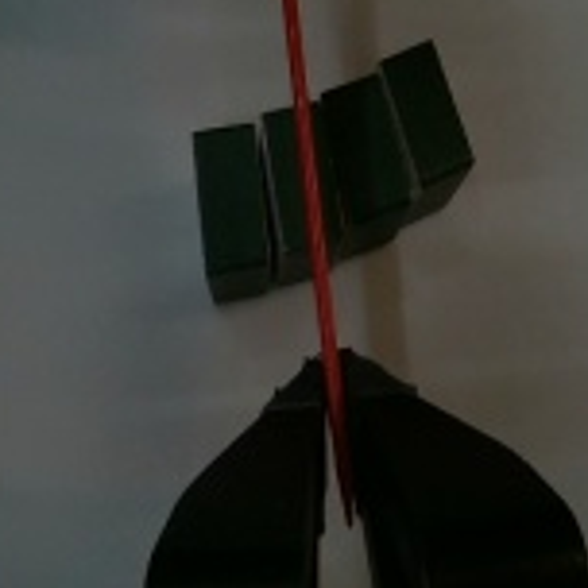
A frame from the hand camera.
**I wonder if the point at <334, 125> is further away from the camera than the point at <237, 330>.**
No

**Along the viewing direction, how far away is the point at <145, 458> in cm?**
20.0 centimeters

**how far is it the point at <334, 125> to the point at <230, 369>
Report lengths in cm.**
7.1 centimeters

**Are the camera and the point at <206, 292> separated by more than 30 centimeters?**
No

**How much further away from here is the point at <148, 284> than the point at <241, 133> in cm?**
2.8 centimeters

